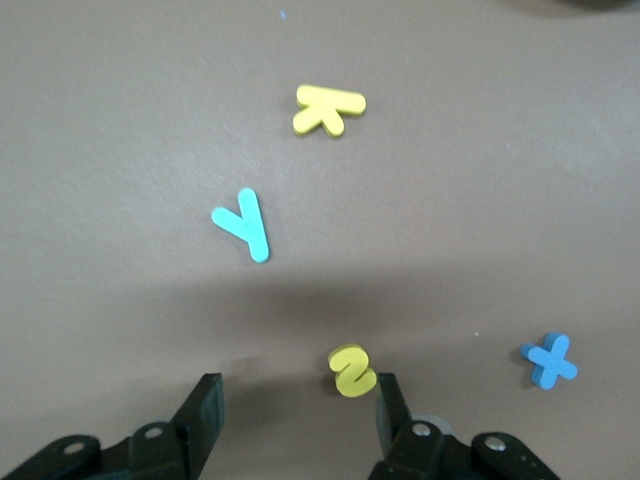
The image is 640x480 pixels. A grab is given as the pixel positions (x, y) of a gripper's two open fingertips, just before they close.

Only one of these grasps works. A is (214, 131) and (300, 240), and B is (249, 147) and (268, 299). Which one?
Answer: B

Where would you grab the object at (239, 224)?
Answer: [[198, 178], [289, 283]]

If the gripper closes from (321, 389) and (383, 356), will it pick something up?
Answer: Yes

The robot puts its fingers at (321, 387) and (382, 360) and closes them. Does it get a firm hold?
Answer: Yes

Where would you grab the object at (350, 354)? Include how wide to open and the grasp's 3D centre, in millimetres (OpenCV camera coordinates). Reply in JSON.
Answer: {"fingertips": [[310, 382], [387, 355]], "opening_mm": 41, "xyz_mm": [14, 63, 196]}

